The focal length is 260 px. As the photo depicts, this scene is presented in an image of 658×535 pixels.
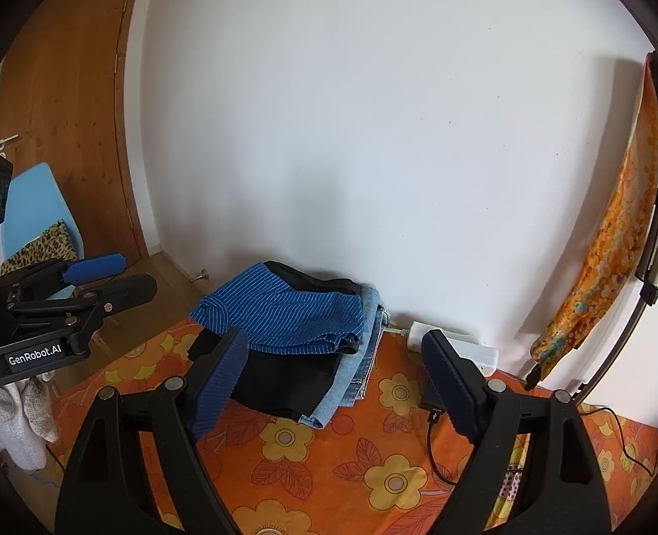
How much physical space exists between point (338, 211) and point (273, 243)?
207 mm

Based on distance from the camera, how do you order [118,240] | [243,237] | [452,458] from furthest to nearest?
[118,240]
[243,237]
[452,458]

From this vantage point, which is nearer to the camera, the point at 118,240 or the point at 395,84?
the point at 395,84

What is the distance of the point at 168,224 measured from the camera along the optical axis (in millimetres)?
1087

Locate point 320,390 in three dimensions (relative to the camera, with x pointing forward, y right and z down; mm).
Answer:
(254, -9, 130)

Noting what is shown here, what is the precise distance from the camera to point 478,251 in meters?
0.297

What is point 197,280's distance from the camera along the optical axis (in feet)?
3.518

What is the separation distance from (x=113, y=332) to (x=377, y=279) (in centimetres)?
119.6

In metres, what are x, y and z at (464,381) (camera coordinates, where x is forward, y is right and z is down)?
(0.076, 0.048, 0.041)

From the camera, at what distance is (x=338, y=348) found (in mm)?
296

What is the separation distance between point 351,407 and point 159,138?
3.725 ft

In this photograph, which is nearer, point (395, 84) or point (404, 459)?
point (404, 459)

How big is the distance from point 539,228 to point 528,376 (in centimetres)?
23.3

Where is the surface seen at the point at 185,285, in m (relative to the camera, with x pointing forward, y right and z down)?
(1.142, -0.705, 0.093)

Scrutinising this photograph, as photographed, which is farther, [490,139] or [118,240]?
[118,240]

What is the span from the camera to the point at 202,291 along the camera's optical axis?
1073 mm

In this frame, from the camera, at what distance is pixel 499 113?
0.207 metres

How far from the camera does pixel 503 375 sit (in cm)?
32.5

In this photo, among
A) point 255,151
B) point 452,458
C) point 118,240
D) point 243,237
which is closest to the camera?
point 452,458

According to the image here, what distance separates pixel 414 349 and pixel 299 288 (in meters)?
0.205

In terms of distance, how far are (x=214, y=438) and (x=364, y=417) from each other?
19.8 centimetres

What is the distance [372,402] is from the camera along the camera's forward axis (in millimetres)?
313

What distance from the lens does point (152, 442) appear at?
0.228 metres
